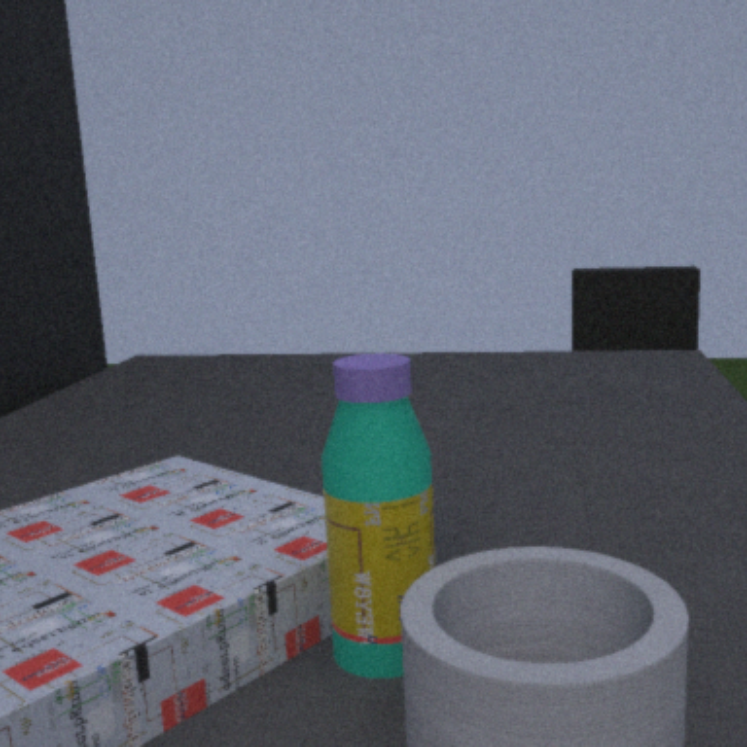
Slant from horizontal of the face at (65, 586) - 0°
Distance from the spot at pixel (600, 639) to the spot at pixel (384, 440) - 4 inches
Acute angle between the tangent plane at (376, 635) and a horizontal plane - 89°
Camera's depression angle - 13°
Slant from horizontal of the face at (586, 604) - 90°
